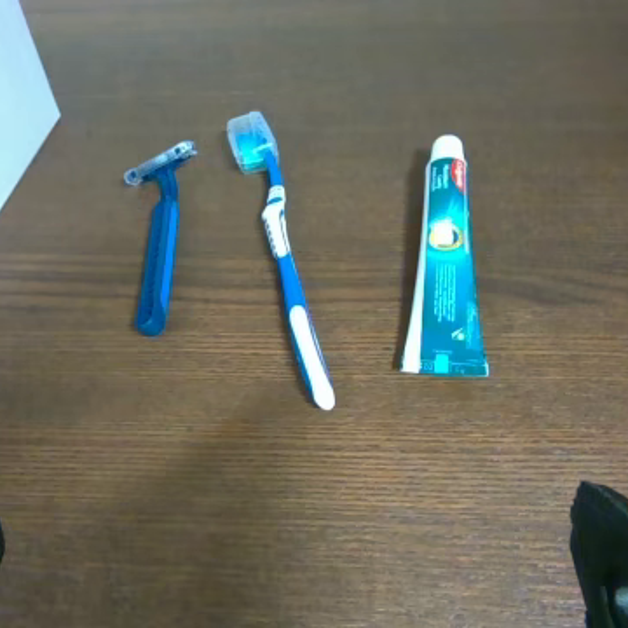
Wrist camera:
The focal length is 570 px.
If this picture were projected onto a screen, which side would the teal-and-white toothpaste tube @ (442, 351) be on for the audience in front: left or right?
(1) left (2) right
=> 2
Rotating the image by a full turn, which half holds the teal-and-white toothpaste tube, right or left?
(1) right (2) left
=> 1
